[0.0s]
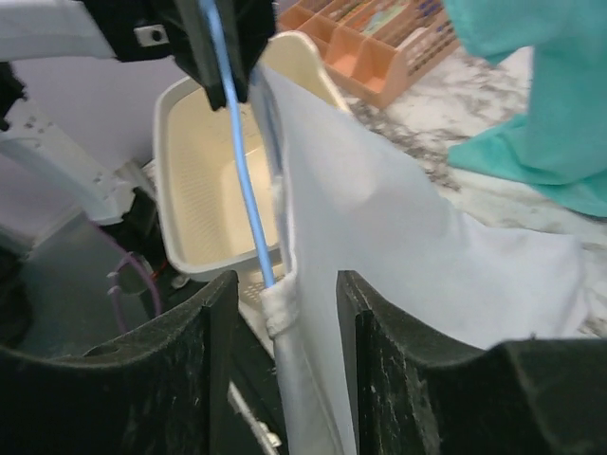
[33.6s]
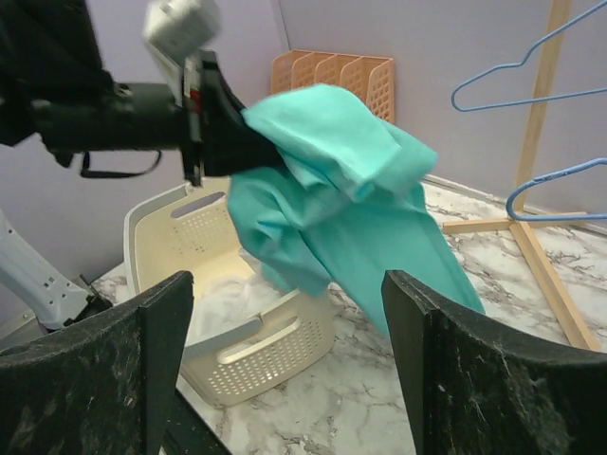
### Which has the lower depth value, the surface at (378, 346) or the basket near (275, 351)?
the basket near (275, 351)

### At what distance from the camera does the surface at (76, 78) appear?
around 26.7 cm

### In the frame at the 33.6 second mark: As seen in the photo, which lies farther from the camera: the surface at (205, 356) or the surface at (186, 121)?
the surface at (205, 356)

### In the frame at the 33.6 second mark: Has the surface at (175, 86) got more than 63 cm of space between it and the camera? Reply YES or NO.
NO

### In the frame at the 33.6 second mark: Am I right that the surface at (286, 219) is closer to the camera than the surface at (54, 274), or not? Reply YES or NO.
YES

